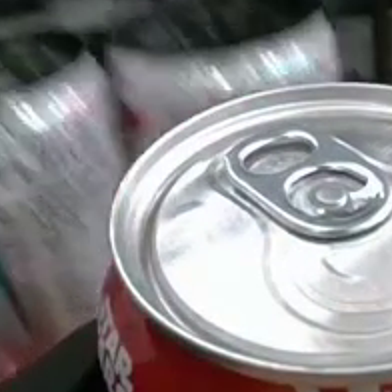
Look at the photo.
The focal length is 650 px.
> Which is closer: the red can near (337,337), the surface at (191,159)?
red can near (337,337)
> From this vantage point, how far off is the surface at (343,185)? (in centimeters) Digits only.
8.5
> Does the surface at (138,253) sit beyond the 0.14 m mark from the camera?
No
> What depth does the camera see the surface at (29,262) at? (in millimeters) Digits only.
148
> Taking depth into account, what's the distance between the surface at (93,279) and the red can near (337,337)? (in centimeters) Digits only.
9.5
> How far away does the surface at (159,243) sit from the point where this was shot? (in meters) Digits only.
0.084
